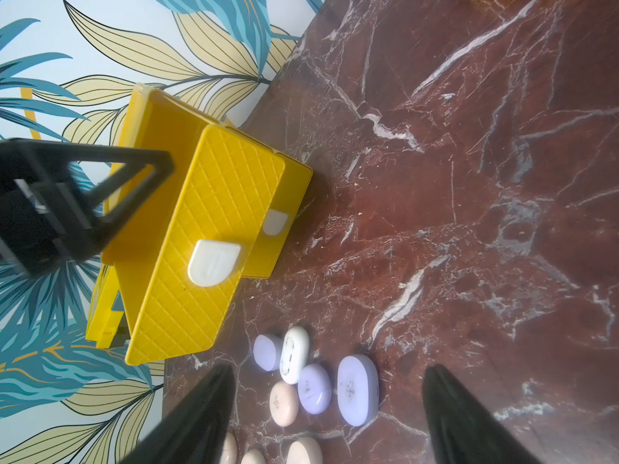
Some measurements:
Operator: Could you figure out which of the point at (38, 411) and the point at (524, 376) is farther away?
Robot: As for the point at (38, 411) and the point at (524, 376), the farther away is the point at (38, 411).
Operator: As seen in the photo, which lies farther from the camera: the point at (607, 67) or the point at (281, 217)?
Robot: Checking the point at (607, 67) against the point at (281, 217), the farther from the camera turns out to be the point at (281, 217).
Operator: Q: distance between the point at (435, 56) and the point at (524, 376)?
Robot: The point at (435, 56) and the point at (524, 376) sit about 30.8 cm from each other.
Operator: what depth is the point at (359, 344) at
Robot: Measured from the camera, the point at (359, 344) is 30.0 cm away.
Operator: What's the distance to the point at (284, 112) from the camera position?
Robot: From where the picture was taken, the point at (284, 112) is about 52.4 cm away.
Operator: Based on this photo, what's the distance between the point at (284, 112) and the point at (359, 344)?
Robot: Measured in 3D, the distance from the point at (284, 112) to the point at (359, 344) is 42.5 cm.
Operator: So how far away from us is the point at (435, 56) in this picture?
Robot: Measured from the camera, the point at (435, 56) is 29.0 cm away.
